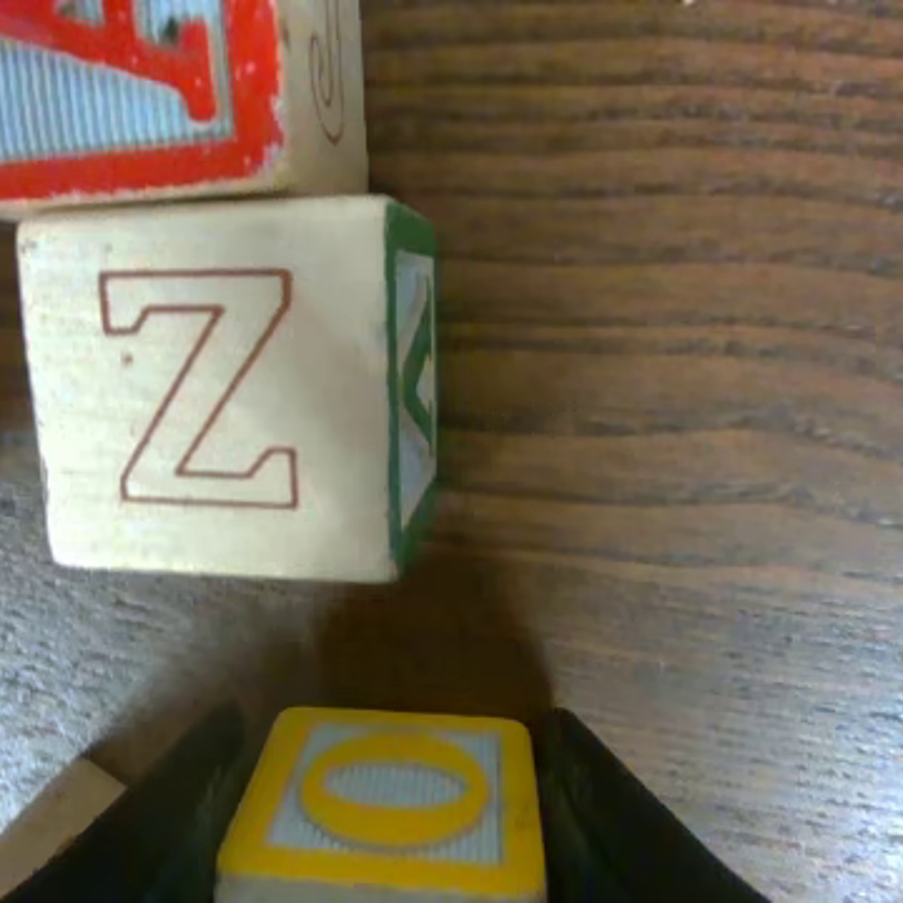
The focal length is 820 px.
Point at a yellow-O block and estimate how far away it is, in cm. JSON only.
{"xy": [390, 801], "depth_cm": 7.5}
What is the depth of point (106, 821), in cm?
6.5
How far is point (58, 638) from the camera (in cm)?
10.7
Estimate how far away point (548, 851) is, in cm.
8.0
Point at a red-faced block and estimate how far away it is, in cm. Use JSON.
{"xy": [101, 101], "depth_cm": 6.0}
